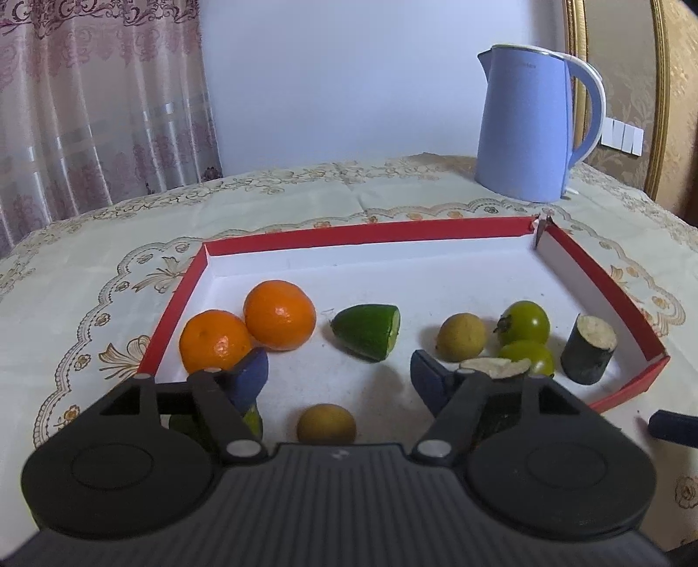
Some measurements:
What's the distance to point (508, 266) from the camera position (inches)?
10.3 in
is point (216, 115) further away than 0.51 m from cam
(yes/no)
yes
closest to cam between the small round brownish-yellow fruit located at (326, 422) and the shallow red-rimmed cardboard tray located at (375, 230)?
the small round brownish-yellow fruit
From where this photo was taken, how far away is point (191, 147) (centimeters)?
109.8 cm
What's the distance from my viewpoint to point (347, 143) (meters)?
1.061 m
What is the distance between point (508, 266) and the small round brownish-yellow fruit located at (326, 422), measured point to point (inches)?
8.4 in
